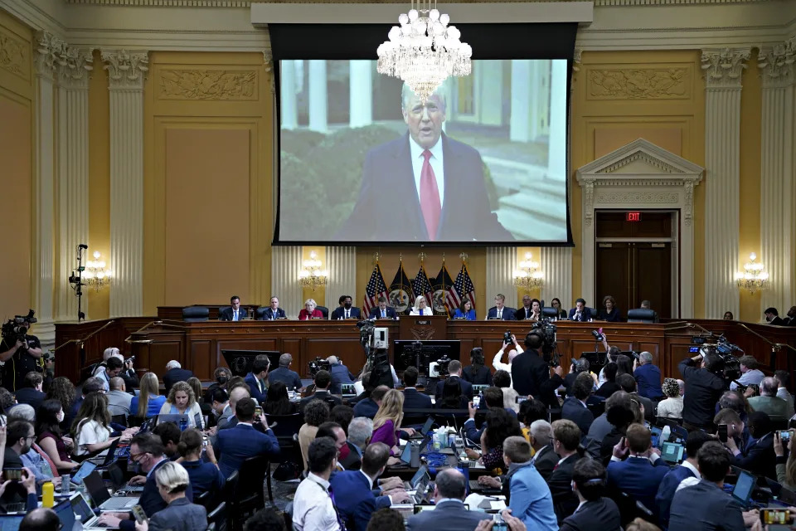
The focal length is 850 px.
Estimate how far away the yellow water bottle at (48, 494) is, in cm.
531.6
